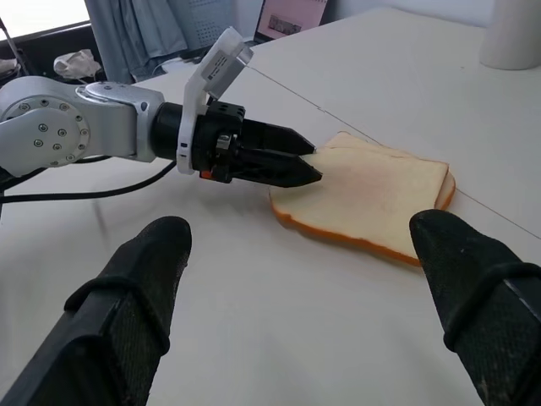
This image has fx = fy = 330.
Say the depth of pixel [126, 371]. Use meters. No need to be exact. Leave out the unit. 0.06
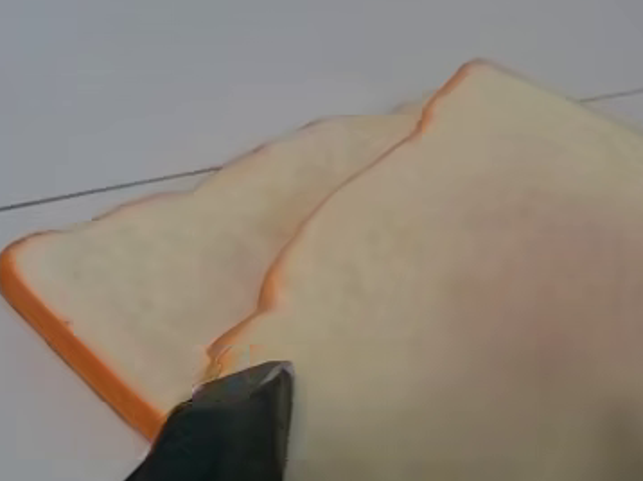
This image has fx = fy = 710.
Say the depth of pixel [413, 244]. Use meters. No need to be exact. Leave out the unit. 0.14
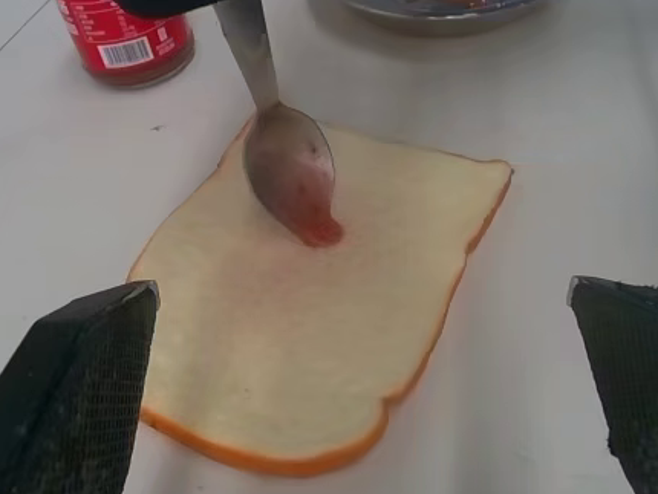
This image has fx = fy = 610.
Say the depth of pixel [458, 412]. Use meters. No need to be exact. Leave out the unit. 0.18
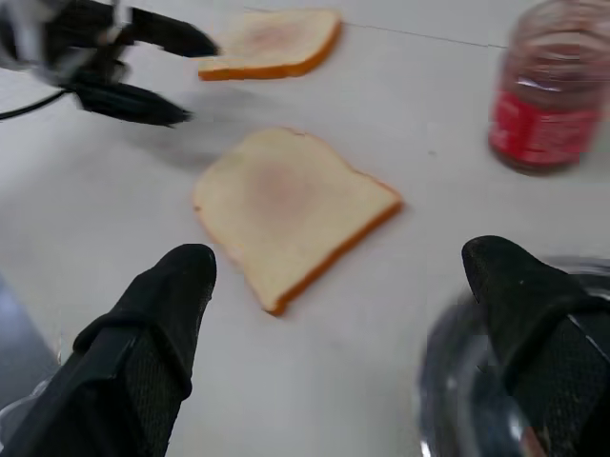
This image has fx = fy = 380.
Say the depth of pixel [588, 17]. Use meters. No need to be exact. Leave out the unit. 0.19
